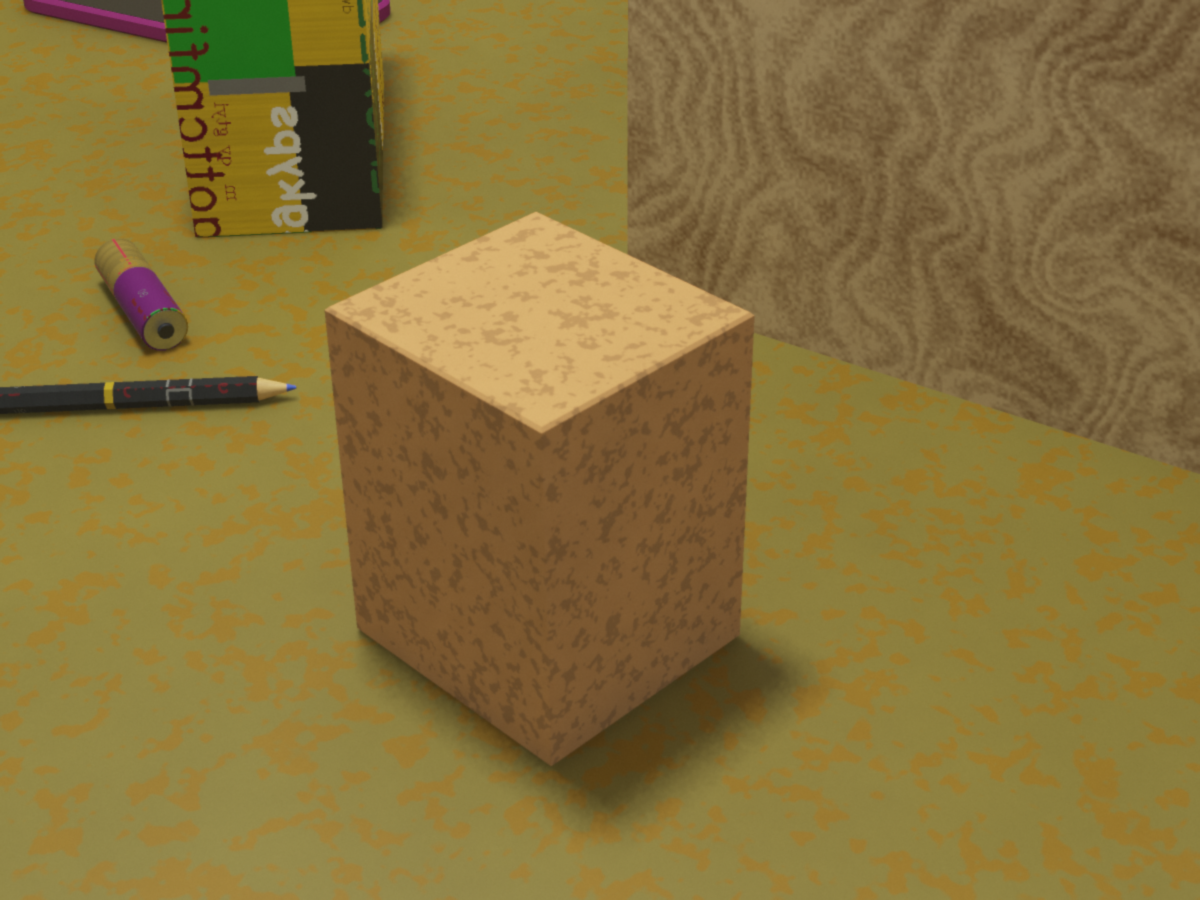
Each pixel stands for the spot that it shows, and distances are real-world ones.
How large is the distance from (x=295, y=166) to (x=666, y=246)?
12.8 centimetres

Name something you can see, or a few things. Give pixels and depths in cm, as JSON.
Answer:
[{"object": "box", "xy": [544, 475], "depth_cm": 37.8}]

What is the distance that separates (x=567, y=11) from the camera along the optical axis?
788 mm

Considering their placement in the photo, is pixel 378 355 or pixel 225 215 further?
pixel 225 215

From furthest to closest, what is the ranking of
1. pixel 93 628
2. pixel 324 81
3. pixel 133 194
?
pixel 133 194
pixel 324 81
pixel 93 628

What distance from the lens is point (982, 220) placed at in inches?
20.18

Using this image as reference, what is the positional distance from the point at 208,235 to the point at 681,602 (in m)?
0.265

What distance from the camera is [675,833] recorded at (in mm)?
406

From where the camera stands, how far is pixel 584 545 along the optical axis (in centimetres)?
39.7

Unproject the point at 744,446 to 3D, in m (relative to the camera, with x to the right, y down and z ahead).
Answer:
(0.032, -0.001, 0.426)

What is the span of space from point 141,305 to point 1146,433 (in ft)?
0.955

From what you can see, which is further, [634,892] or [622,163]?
[622,163]

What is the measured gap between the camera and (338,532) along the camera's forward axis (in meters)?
0.495

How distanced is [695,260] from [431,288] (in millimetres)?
172

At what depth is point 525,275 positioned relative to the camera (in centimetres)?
42.1

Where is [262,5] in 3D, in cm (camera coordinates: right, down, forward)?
(-10.3, -13.6, 58.4)

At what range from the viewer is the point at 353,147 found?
61.3 cm

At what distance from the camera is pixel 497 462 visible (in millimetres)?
387
